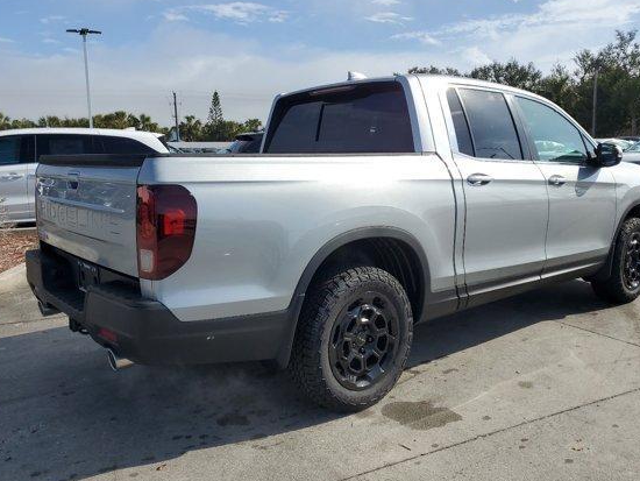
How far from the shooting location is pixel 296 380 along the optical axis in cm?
332

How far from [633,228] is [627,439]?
9.23 feet

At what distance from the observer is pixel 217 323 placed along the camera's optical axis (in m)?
2.86

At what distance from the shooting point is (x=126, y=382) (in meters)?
4.01

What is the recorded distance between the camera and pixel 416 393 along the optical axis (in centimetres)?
372

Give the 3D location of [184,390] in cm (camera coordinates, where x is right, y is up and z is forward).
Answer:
(-84, -93, 387)

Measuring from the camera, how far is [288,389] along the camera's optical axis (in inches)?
151

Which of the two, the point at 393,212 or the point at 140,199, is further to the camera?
the point at 393,212

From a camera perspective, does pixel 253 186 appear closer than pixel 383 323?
Yes

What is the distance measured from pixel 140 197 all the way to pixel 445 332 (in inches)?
115

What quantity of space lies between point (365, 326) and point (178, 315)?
3.68ft

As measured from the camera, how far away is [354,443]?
10.3ft

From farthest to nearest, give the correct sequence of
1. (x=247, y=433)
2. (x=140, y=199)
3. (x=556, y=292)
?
(x=556, y=292), (x=247, y=433), (x=140, y=199)

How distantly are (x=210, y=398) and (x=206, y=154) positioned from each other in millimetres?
1607

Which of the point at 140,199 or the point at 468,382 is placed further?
the point at 468,382

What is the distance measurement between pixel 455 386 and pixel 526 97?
2.27 metres

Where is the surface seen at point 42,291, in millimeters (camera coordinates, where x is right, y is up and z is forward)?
(-1645, -303, 3720)

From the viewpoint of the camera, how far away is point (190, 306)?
2.77 metres

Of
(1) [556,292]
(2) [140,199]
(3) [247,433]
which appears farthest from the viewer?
(1) [556,292]

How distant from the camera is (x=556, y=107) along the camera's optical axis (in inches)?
193

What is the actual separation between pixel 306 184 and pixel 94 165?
109cm

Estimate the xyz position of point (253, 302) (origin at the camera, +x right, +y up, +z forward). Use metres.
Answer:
(-0.32, -0.29, 2.94)

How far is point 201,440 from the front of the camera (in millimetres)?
3232
